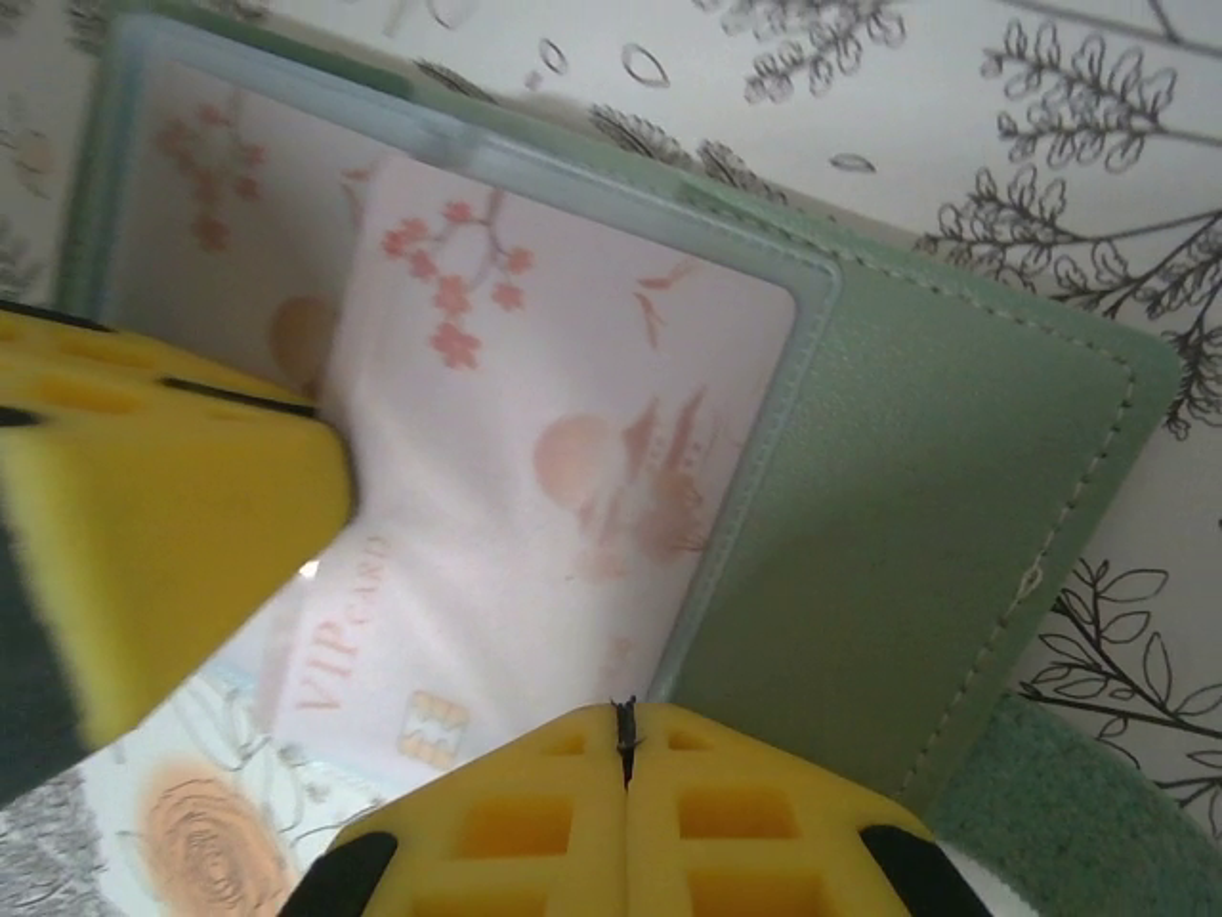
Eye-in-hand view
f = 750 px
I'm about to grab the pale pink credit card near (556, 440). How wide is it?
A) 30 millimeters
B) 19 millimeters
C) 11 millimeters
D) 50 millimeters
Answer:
D
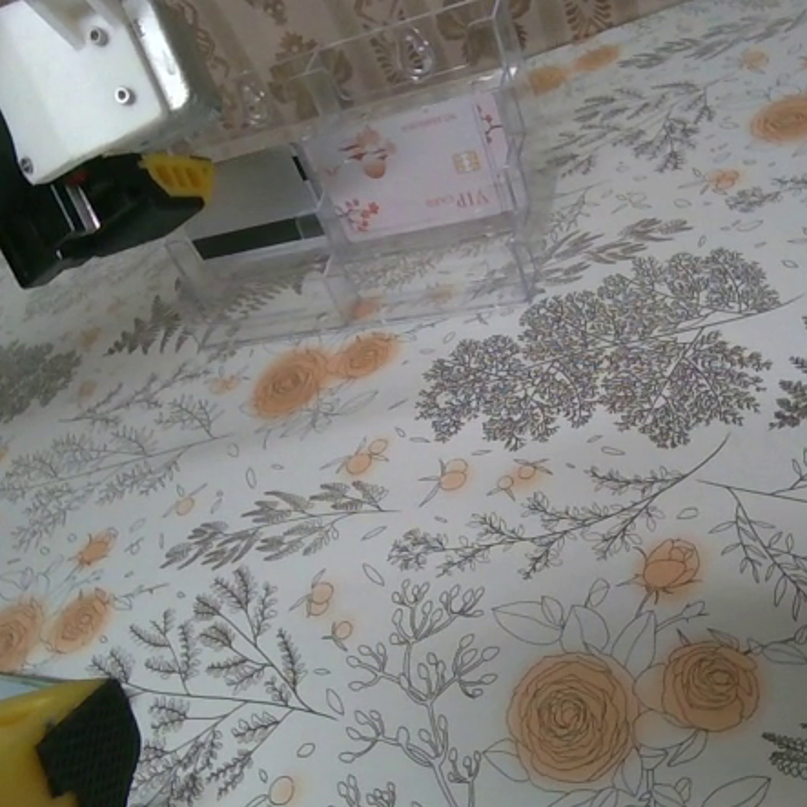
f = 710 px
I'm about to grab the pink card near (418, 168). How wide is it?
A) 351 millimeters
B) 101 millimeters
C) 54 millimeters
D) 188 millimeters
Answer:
C
